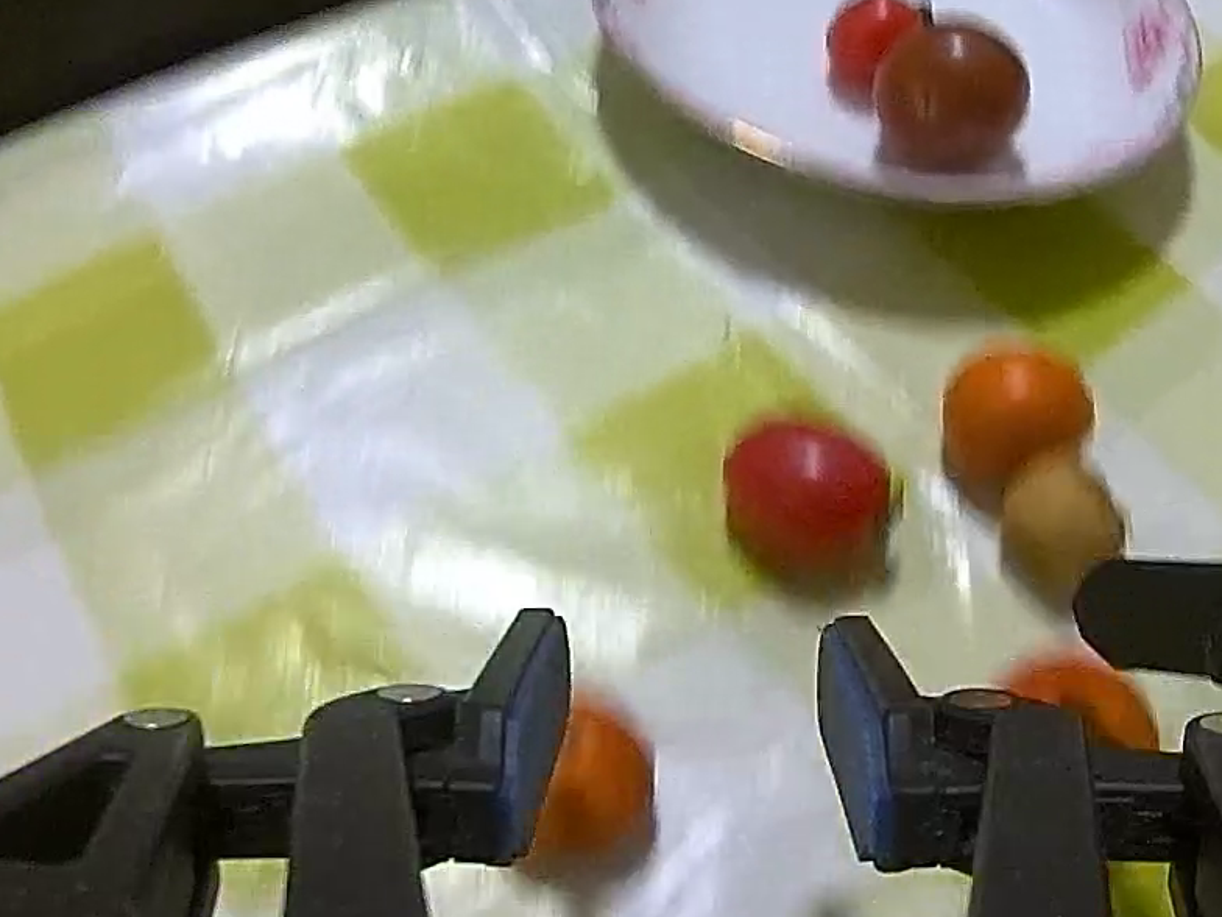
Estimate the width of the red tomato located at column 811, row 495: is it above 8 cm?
Nope.
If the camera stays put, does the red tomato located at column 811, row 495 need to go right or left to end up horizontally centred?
Left.
